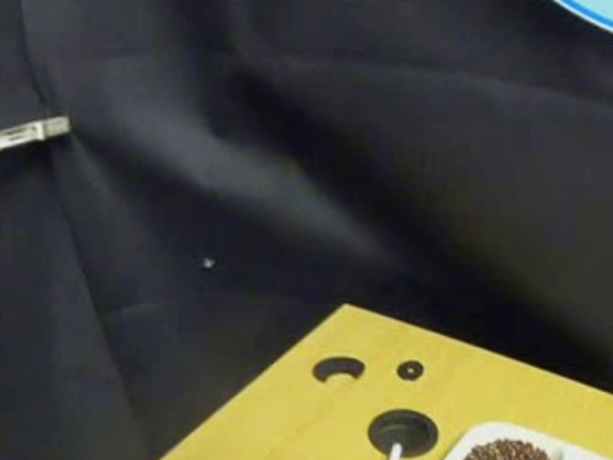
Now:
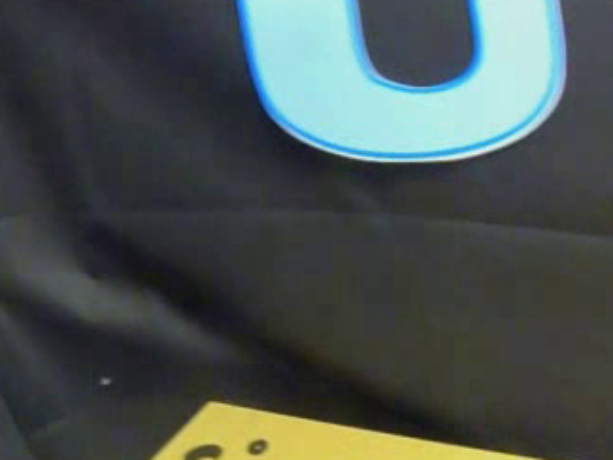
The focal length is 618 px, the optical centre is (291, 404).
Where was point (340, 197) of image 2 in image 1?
[587, 79]
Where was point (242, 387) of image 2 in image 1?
[382, 291]
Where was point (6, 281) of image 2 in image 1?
[107, 131]
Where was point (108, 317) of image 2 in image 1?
[233, 188]
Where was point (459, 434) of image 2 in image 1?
out of view
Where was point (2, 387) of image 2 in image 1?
[82, 260]
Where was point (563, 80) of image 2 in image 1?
out of view
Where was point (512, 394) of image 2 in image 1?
out of view
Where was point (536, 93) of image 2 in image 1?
out of view
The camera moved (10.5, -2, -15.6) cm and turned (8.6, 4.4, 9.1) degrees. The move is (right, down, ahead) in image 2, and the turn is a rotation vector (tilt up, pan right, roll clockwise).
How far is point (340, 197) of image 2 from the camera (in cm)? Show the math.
Match in image 1: (587, 79)
Lens distortion: too large to triangulate
Depth by eye: about 58.1 cm
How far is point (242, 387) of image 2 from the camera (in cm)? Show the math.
Match in image 1: (382, 291)
Lens distortion: too large to triangulate
Depth by eye: about 81.5 cm
